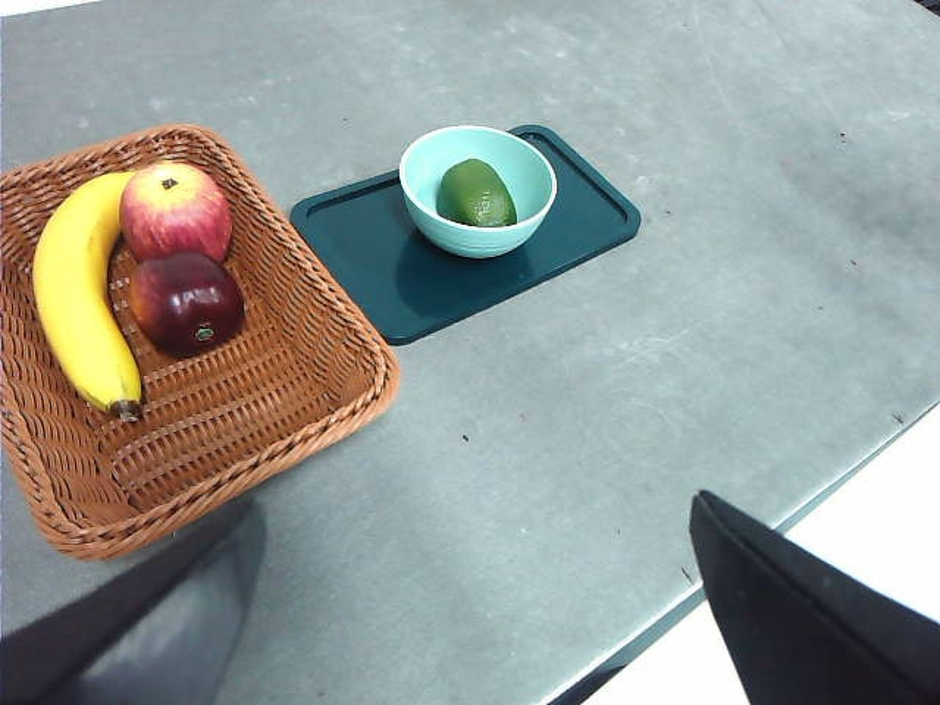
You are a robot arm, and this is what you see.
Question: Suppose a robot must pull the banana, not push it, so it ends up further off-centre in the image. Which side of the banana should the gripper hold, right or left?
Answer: left

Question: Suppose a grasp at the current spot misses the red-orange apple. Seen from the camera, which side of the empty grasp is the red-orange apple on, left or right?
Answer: left

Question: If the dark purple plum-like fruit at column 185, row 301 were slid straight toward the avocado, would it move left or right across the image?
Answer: right

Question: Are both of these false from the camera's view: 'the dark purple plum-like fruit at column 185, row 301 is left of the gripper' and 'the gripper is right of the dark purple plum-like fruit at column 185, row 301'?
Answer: no

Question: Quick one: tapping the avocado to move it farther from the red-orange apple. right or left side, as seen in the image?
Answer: left

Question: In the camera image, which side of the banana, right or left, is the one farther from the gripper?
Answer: left

